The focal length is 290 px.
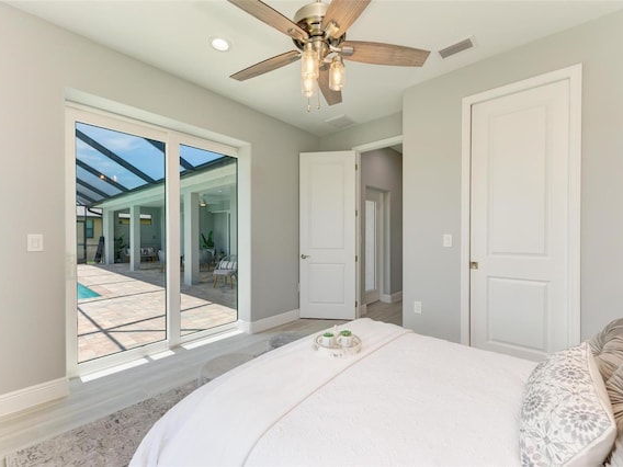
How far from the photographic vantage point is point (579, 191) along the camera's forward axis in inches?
85.0

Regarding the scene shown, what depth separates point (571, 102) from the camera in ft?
7.16

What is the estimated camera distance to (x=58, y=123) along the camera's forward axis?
7.32ft

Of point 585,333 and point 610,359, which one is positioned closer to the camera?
point 610,359

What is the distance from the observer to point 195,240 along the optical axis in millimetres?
3718

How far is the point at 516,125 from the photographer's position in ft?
8.08

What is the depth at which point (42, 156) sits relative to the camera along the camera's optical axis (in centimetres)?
216

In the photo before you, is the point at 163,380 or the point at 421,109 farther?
the point at 421,109

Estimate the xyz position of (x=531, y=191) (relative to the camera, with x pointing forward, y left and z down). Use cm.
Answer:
(239, -183, -35)

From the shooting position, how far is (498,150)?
8.39 ft

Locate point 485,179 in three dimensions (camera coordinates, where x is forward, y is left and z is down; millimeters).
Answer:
(2622, -1579, -491)

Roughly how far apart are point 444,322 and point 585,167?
1.71 metres

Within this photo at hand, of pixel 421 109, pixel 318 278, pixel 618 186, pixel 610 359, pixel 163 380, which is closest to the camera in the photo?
pixel 610 359

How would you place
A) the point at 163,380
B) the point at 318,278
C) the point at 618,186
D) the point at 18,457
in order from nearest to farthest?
the point at 18,457, the point at 618,186, the point at 163,380, the point at 318,278

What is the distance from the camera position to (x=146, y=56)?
2.57 metres

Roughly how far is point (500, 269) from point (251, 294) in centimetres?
269

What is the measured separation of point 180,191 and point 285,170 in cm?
143

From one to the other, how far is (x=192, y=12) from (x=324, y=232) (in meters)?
2.78

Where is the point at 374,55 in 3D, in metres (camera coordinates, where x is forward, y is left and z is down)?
(1.65, -0.36, -1.01)

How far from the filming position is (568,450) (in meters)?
0.69

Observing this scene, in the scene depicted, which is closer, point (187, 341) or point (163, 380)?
point (163, 380)

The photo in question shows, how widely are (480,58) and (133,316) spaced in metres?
4.36

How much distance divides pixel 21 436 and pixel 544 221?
3.90 metres
